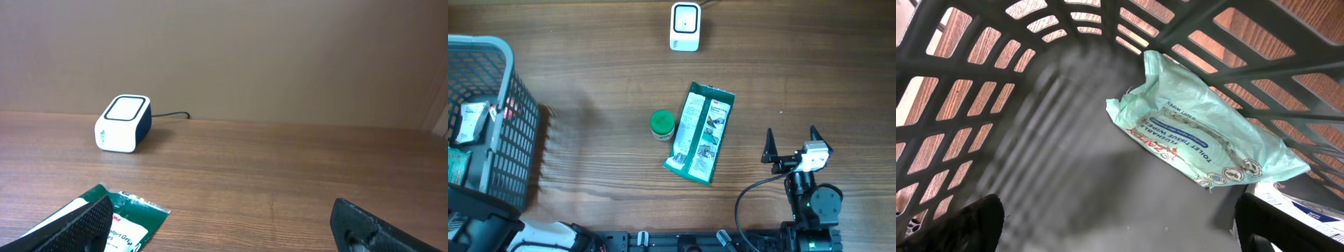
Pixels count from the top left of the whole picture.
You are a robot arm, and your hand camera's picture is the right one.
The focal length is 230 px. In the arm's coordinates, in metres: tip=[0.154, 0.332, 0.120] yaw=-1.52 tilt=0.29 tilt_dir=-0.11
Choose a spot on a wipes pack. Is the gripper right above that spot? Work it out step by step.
Wipes pack: pixel (1197, 133)
Going straight down, the gripper lands at: (1113, 144)
Offset right in the picture ≈ 0.055 m
Offset up in the picture ≈ 0.020 m
Picture right, in the arm's axes = (cos(yaw), sin(yaw)) = (cos(-1.52), sin(-1.52)) = (0.051, -0.999)
Picture up, in the arm's axes = (-sin(yaw), cos(yaw)) = (0.999, 0.051)
Move = offset right * picture right + offset up * picture up = 0.055 * (0.051, -0.999) + 0.020 * (0.999, 0.051) = (0.023, -0.054) m
New position = tip + move = (0.154, 0.332) + (0.023, -0.054) = (0.177, 0.278) m
Length of the move = sqrt(0.023^2 + (-0.054)^2) = 0.059 m
Lined up (within 0.02 m)? 0.059 >= 0.02, so no
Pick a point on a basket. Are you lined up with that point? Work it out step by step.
Basket: pixel (981, 105)
Going straight down, the gripper lands at: (1113, 144)
Offset right in the picture ≈ -0.085 m
Offset up in the picture ≈ 0.038 m
Picture right, in the arm's axes = (cos(yaw), sin(yaw)) = (cos(-1.52), sin(-1.52)) = (0.051, -0.999)
Picture up, in the arm's axes = (-sin(yaw), cos(yaw)) = (0.999, 0.051)
Move = offset right * picture right + offset up * picture up = -0.085 * (0.051, -0.999) + 0.038 * (0.999, 0.051) = (0.034, 0.087) m
New position = tip + move = (0.154, 0.332) + (0.034, 0.087) = (0.188, 0.419) m
Length of the move = sqrt(0.034^2 + 0.087^2) = 0.093 m
Lined up (within 0.02 m)? 0.093 >= 0.02, so no
